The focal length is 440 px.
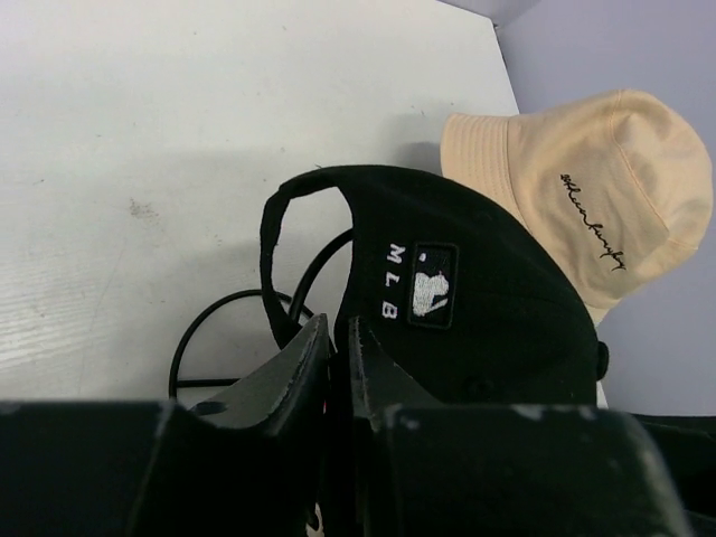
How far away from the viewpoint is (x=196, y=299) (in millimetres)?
322

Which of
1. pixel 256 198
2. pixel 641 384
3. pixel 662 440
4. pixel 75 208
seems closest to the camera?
pixel 662 440

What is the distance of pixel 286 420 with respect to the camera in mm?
70

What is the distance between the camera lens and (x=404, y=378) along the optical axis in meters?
0.09

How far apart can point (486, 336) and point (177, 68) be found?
0.33 meters

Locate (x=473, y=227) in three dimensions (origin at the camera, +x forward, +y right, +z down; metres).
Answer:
(0.162, 0.043, -0.017)

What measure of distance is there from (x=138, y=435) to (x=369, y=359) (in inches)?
2.87

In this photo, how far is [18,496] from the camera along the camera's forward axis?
0.096ft

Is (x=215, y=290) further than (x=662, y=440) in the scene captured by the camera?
Yes

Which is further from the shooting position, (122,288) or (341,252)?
(341,252)

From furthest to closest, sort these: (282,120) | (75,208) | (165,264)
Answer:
(282,120) > (165,264) > (75,208)

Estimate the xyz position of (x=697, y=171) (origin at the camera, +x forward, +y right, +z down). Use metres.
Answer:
(0.345, 0.272, -0.081)

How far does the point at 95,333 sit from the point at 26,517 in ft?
0.94

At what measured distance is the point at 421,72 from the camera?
21.96 inches

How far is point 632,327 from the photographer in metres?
0.72

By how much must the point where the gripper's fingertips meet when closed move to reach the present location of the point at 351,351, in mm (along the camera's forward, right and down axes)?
(-40, 4, 2)

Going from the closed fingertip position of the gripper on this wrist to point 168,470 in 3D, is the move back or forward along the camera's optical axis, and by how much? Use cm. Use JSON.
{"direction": "back", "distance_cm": 11.4}

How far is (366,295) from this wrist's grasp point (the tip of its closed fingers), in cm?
1.3

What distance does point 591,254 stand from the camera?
0.36m

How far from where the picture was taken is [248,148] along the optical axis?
375 mm

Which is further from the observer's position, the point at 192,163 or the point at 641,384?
the point at 641,384

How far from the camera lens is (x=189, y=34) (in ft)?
1.18

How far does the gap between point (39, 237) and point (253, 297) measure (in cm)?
14.7

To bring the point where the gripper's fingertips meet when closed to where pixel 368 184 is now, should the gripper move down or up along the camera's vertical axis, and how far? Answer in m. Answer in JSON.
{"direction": "up", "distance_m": 0.050}

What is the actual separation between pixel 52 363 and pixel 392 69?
45.5 cm

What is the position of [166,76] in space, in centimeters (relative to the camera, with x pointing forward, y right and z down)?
(34.0, -14.8, -15.3)

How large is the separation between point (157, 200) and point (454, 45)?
500 mm
